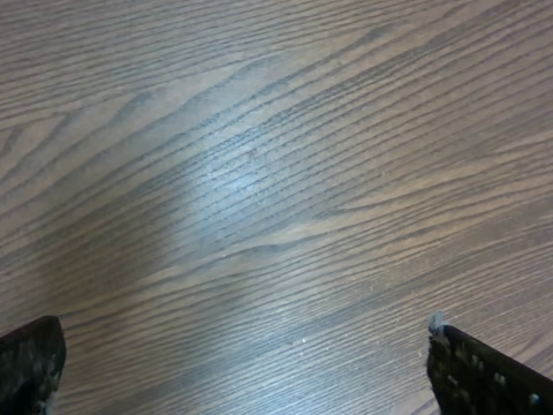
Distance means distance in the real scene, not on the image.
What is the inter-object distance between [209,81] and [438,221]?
8.10 inches

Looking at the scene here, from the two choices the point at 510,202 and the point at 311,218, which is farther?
the point at 510,202

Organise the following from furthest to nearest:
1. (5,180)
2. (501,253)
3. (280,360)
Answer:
(501,253)
(280,360)
(5,180)

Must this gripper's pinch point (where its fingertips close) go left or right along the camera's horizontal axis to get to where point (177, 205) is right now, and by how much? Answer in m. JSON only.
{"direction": "left", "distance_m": 0.061}

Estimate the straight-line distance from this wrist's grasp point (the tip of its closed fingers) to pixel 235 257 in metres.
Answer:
0.171

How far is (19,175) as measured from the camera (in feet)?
0.749

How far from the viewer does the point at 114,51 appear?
24.1cm

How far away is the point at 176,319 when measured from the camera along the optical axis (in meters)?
0.255

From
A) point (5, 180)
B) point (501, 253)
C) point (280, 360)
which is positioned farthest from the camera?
point (501, 253)

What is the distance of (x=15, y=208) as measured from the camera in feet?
0.748

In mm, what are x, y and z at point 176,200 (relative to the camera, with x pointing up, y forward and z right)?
(5, 253, -69)

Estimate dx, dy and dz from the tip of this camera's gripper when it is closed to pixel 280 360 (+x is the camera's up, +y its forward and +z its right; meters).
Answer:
(-0.078, 0.179, 0.010)

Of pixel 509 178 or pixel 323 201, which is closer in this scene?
pixel 323 201

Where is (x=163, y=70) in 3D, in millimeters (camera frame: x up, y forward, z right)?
(93, 249, -77)

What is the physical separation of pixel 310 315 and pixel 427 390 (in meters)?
0.120

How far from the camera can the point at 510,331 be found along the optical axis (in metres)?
0.324

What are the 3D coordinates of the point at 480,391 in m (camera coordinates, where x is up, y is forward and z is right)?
(-0.038, 0.078, 0.042)

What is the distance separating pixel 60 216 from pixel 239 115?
0.449 ft

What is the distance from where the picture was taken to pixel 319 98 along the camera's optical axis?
10.91 inches

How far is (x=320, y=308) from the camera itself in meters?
0.281

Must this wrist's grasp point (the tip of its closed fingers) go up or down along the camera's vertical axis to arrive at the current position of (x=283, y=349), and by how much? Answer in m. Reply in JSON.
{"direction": "down", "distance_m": 0.070}

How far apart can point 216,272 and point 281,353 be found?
0.255 feet

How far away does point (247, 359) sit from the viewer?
0.878 feet

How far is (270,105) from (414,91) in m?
0.116

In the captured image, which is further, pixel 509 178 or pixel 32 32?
pixel 509 178

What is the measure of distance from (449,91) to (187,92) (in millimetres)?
205

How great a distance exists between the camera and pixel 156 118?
0.816ft
